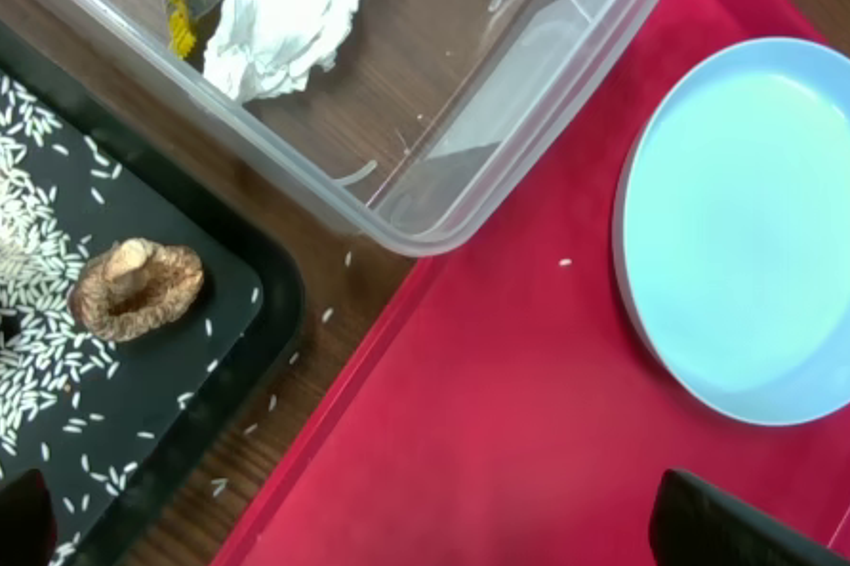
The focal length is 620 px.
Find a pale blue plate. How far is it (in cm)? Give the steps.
Pixel: (772, 214)
Edge pixels: (773, 39), (773, 424)
Apparent span = 424 - 39 = 385 px
Physical span ≈ 18.9 cm
Distance from the camera = focal length · physical span / apparent span = 620 · 18.9 / 385 = 30.4 cm
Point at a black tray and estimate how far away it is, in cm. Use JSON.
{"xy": [162, 208], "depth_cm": 24.2}
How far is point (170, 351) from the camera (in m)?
0.244
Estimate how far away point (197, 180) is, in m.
0.231
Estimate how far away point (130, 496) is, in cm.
24.0
